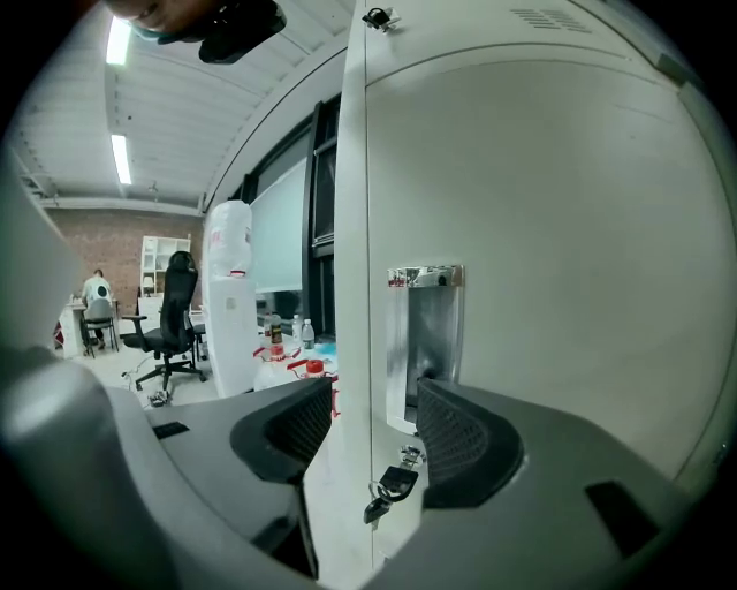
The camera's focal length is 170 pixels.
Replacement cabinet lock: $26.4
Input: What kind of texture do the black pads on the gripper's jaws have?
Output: A fine, grid-like texture
Input: If I'm looking through this camera, how far away is the point @ column 425, row 278? Tell me briefly.
Output: 90 mm from the camera.
Input: What's the depth of the surface at column 386, row 256 in this frame? Tell me briefly.
Output: Depth: 101 mm.
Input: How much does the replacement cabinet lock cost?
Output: $26.4
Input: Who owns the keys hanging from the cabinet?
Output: The photo can't tell us who owns the keys.
Input: How far is the surface at column 392, row 198 from me, looking through this camera? Tell me briefly.
Output: Maybe 99 mm.
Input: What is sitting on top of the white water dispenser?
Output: A large water bottle
